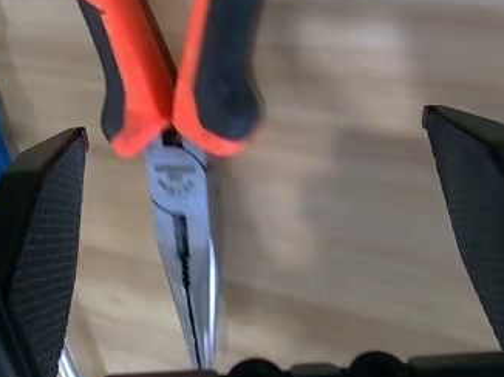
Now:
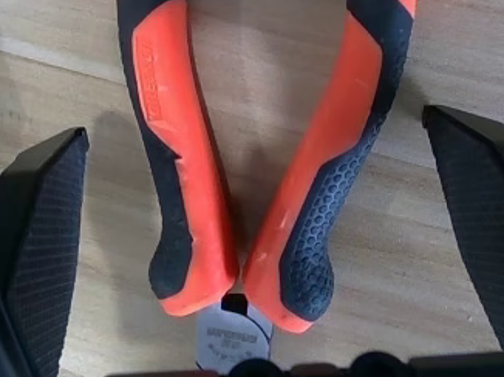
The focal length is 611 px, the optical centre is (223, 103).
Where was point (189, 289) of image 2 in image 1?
[128, 127]
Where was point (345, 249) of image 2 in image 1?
[273, 86]
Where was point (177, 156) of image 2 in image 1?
[101, 12]
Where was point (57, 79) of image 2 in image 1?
out of view
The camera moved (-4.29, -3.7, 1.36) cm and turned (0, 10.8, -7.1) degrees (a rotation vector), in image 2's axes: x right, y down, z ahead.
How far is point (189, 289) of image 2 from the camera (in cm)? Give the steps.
In image 1: (128, 127)
Lens distortion: small
With the camera's turn undone = (128, 127) rotated by (0, -10.8, 7.1) degrees = (3, 108)
Shift in x = 3 − 189 = -186 px
Pixels from centre = 3 − 223 = -220 px
Depth = (focal length × move right − pixels from centre × move ahead) ÷ shift = (611 × (-4.29) − (-220) × 1.36) ÷ (-186) = (-2621.19 − (-299.2)) ÷ (-186) = -2321.99 ÷ (-186) = 12.5 cm
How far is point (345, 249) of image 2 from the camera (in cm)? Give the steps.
In image 1: (273, 86)
Lens distortion: small
With the camera's turn undone = (273, 86) rotated by (0, -10.8, 7.1) degrees = (159, 85)
Shift in x = 159 − 345 = -186 px
Pixels from centre = 159 − 223 = -64 px
Depth = (focal length × move right − pixels from centre × move ahead) ÷ shift = (611 × (-4.29) − (-64) × 1.36) ÷ (-186) = (-2621.19 − (-87.04)) ÷ (-186) = -2534.15 ÷ (-186) = 13.6 cm
